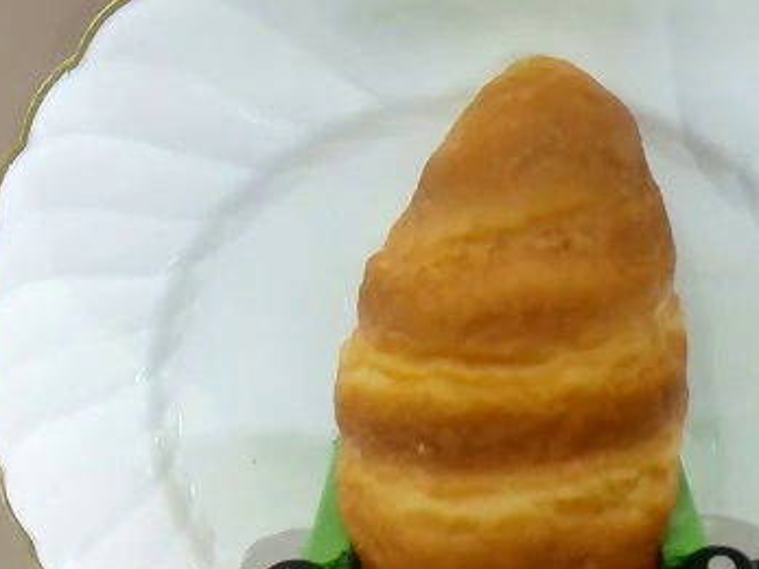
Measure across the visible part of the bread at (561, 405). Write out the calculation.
Physical span ≈ 5.2 cm
Edges: (335, 383), (684, 417)
Span in pixels = √((684 - 335)² + (417 - 383)²) = 351 px
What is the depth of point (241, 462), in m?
0.155
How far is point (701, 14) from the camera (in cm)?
11.9
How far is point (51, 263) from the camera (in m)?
0.137
